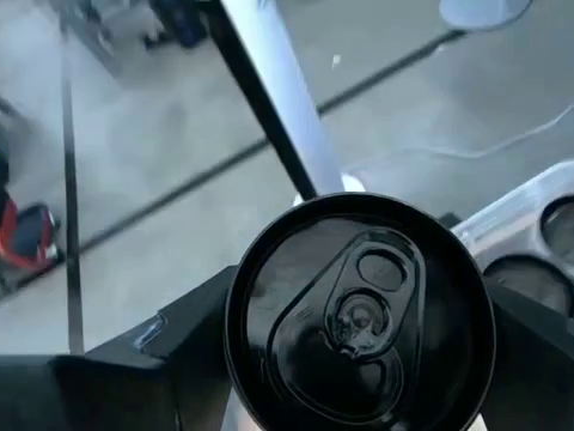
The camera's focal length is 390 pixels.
[INFO] the surface at <550, 406> z-depth (cm): 6
[INFO] the surface at <38, 19> z distance from camera (cm): 322
[INFO] depth reading for the surface at <530, 32> (cm): 172
[INFO] spatial distance the surface at <550, 406> to the surface at <530, 32> (cm): 216
